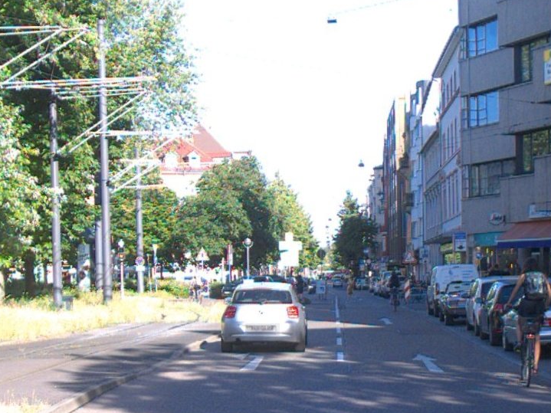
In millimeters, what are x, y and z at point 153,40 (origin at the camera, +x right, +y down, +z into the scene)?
(-6699, -8657, 68270)

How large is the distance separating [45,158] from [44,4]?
919cm

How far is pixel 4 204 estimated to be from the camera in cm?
3164

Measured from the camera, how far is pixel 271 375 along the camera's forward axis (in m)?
19.6

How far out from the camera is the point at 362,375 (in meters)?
19.4

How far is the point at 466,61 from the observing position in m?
73.8

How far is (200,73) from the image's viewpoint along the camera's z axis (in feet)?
236

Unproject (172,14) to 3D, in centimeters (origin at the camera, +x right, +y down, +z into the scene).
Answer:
(-591, -1053, 7173)

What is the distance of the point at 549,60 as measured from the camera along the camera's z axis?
153ft

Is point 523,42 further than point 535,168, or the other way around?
point 523,42

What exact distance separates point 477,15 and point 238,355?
51772 millimetres

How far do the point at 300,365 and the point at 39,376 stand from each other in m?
4.59

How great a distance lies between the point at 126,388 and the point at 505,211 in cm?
4238

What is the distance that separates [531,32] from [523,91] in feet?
8.24

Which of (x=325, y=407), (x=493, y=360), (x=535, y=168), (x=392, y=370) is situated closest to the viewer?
(x=325, y=407)

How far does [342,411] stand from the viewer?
14252 mm

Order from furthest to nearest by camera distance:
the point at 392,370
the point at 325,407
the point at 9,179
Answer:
1. the point at 9,179
2. the point at 392,370
3. the point at 325,407

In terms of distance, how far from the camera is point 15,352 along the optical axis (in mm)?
25434

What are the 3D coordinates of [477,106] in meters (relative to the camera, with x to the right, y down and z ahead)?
(11.94, -5.60, 73.56)

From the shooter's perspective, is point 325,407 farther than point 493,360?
No

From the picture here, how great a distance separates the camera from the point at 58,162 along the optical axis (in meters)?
44.7

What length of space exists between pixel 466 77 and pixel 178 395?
196ft

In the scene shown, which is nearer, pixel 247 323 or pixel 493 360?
pixel 493 360
